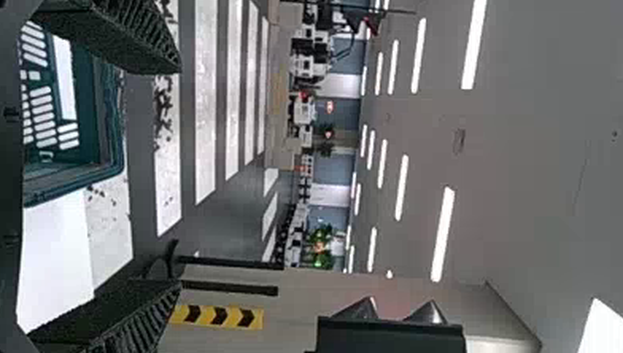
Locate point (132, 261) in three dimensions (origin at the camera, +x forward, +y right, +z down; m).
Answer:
(2.144, -1.117, 0.533)

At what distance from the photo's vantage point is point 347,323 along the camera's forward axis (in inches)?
65.79

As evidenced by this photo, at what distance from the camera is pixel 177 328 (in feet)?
7.99

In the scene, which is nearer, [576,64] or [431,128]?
[576,64]

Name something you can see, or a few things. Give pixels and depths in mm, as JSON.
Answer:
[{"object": "crate", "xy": [112, 137], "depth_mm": 378}]

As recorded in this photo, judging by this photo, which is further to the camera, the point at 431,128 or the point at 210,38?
the point at 431,128

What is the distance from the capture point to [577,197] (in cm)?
209.1

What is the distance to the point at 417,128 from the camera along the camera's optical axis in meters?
5.86

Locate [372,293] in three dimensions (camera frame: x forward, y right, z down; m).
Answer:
(2.829, 0.505, 0.962)

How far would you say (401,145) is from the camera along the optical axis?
6.99 metres

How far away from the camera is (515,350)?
7.588 feet

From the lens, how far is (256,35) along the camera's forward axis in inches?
200.77

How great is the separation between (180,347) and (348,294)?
1.30 meters

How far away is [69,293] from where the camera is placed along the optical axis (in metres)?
0.54

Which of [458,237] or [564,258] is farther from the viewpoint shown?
[458,237]

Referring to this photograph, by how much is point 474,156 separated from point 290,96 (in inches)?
244.01

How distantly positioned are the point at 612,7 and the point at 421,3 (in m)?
4.79

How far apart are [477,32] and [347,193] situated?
9.37m
